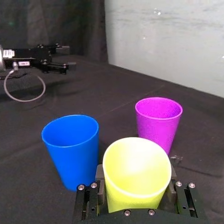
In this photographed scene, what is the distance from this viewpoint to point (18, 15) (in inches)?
29.48

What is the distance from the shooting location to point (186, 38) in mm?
735

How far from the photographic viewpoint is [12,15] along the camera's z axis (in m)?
0.737

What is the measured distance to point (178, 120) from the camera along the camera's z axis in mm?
236

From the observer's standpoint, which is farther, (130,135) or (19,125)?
(19,125)

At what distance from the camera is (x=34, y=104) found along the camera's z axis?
1.494 feet

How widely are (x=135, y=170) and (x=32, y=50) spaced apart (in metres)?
0.377

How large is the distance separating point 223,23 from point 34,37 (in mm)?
745

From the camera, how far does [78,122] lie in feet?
0.791

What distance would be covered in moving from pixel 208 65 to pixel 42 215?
0.735 m

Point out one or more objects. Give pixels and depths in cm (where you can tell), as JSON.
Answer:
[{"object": "purple cup", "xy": [158, 121], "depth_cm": 22.2}, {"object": "blue cup", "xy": [71, 149], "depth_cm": 18.3}, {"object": "lime green cup", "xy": [136, 173]}]

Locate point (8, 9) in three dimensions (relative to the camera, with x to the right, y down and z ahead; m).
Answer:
(-0.393, -0.391, 0.723)

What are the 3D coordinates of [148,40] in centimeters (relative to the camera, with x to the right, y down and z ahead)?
(17.8, -35.2, 89.6)

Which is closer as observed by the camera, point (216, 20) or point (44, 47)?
point (44, 47)

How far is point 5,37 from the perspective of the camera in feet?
2.471

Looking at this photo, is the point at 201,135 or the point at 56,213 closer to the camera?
the point at 56,213

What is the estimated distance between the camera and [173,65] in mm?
827

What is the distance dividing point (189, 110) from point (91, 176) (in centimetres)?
27.6
